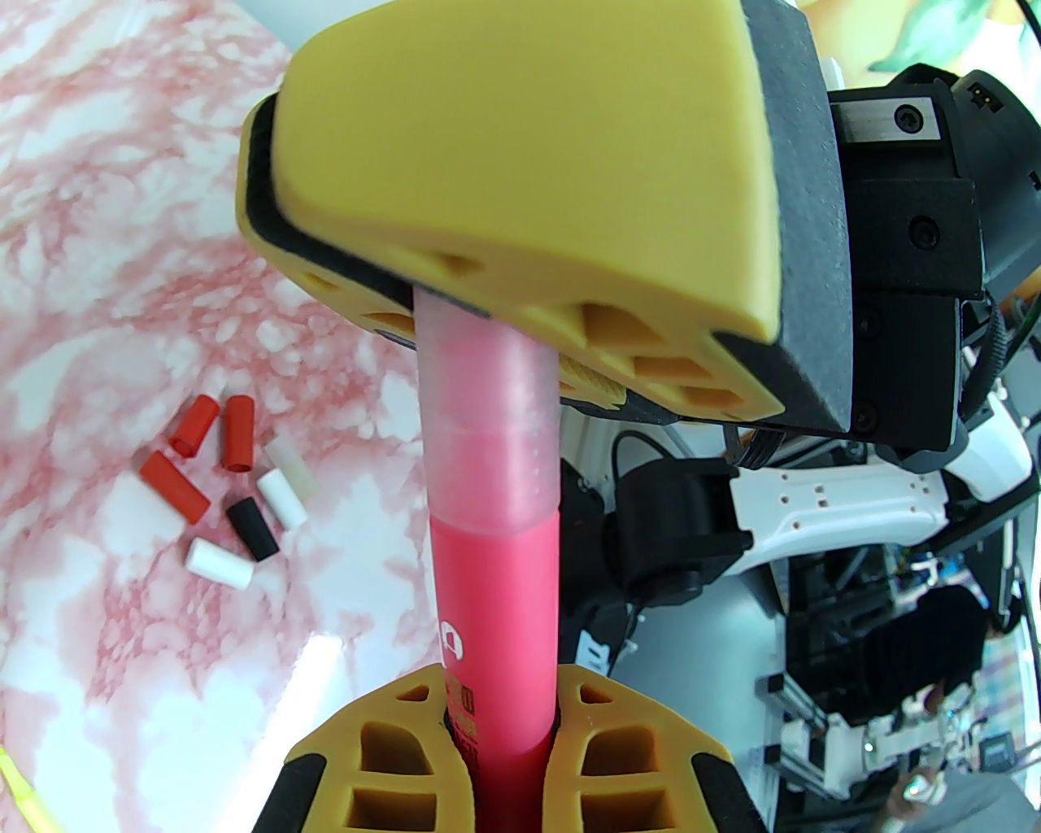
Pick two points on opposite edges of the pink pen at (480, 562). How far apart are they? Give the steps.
True span ~ 1.4 cm
Edges: (433, 564), (558, 559)
Span in the image = sqrt((558 - 433)**2 + (564 - 559)**2) = 125 px
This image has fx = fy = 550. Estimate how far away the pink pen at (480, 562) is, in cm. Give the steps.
Depth = focal length * true span / span in the image = 550 * 1.4 / 125 = 6.2 cm
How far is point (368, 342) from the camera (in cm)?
36.5
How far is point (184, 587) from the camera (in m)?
0.213
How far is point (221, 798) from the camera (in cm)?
17.5
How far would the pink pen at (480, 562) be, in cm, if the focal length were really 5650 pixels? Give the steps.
Depth = focal length * true span / span in the image = 5650 * 1.4 / 125 = 63.3 cm
